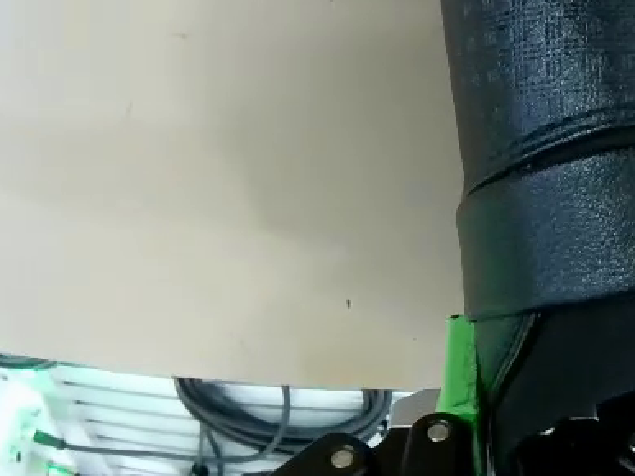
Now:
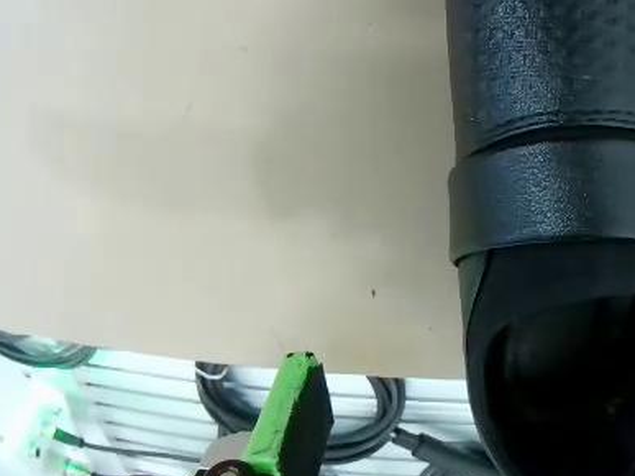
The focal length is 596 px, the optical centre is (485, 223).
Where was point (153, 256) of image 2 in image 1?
[106, 268]
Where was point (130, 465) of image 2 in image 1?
[115, 463]
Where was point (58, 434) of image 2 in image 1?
[38, 436]
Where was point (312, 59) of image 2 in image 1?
[266, 43]
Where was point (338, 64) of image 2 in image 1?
[297, 47]
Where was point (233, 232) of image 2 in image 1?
[190, 240]
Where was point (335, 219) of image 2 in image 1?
[302, 223]
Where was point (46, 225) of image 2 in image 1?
out of view
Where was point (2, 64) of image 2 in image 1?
out of view
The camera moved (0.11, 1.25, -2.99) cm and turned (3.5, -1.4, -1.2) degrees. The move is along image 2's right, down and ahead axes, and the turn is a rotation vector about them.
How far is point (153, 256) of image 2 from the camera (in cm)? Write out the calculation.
Match in image 1: (106, 268)
Lens distortion: too large to triangulate
Depth by eye ≈ 23.6 cm
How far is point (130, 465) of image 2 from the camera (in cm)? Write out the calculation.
Match in image 1: (115, 463)
Lens distortion: too large to triangulate
Depth by eye ≈ 55.7 cm
